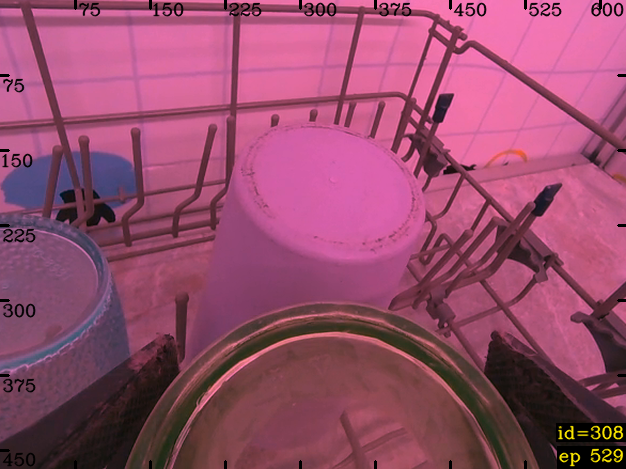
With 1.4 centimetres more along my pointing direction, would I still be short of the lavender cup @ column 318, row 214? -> yes
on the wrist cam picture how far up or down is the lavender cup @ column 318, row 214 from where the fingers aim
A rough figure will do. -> up by 2 centimetres
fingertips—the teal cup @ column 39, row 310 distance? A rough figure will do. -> 8 centimetres
